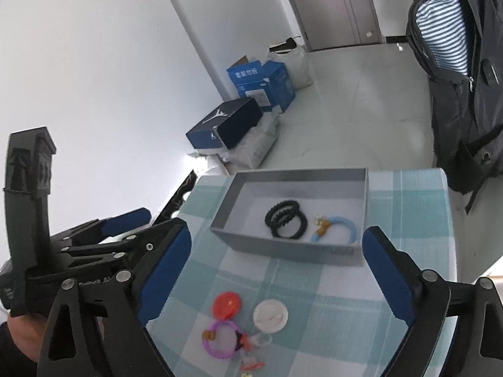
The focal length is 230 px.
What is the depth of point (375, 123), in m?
1.060
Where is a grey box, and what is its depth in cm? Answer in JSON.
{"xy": [323, 191], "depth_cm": 29.6}
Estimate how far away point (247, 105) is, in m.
1.152
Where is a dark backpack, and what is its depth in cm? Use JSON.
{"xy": [463, 145], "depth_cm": 29.5}
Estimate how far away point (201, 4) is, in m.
1.138
